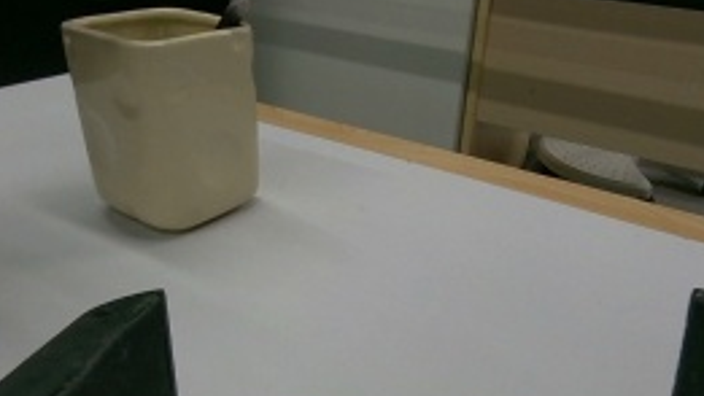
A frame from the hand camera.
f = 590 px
- In photo terms, if a rope tied to the cup is pulled rightwards, does the cup move toward the centre or away from the centre?
= toward the centre
- Dragging the cup to the right in the image: away from the centre or toward the centre?
= toward the centre
